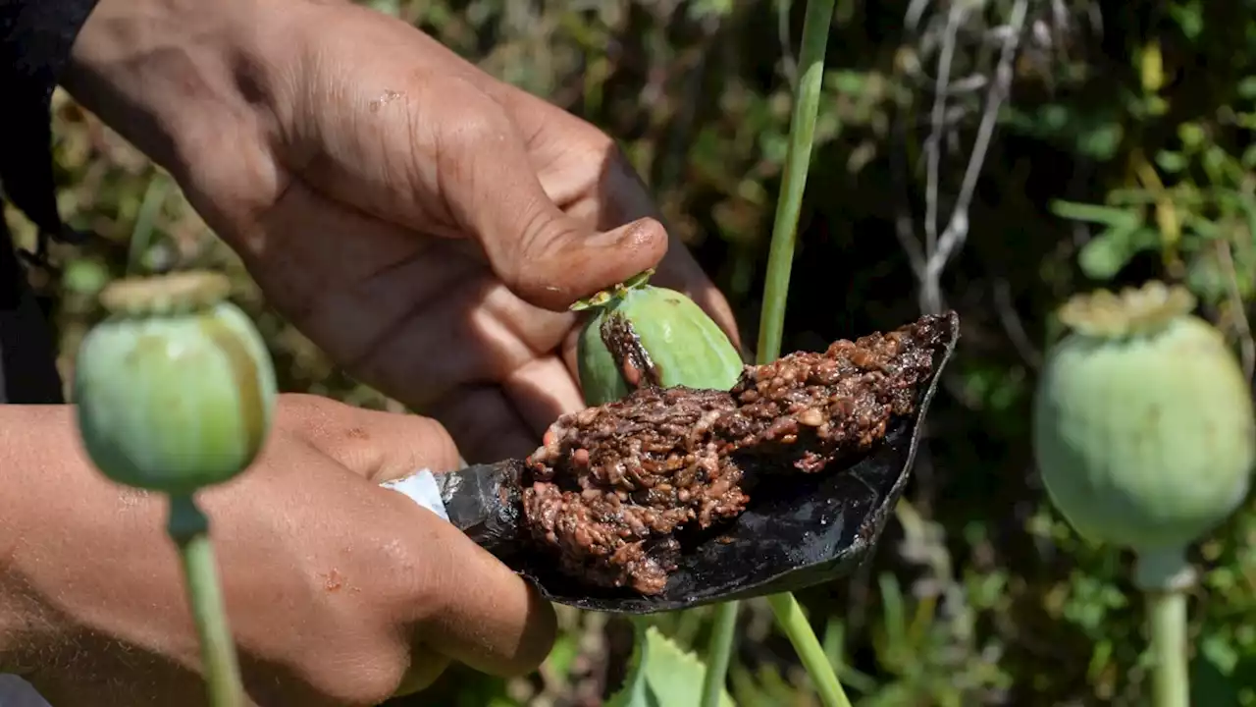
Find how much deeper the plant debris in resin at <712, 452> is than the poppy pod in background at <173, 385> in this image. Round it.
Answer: 21 centimeters.
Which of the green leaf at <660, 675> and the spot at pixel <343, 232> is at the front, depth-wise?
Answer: The green leaf at <660, 675>.
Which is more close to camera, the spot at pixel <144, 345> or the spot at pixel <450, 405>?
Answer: The spot at pixel <144, 345>.
